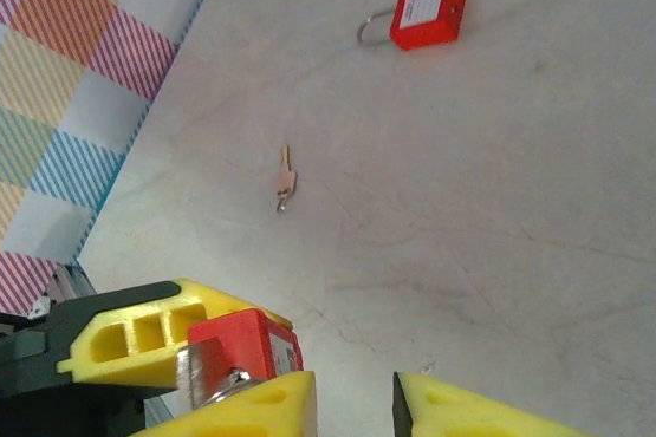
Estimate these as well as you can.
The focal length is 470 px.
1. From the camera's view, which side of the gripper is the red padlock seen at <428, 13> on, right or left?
right
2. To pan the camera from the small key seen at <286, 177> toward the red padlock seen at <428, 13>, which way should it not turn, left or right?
left
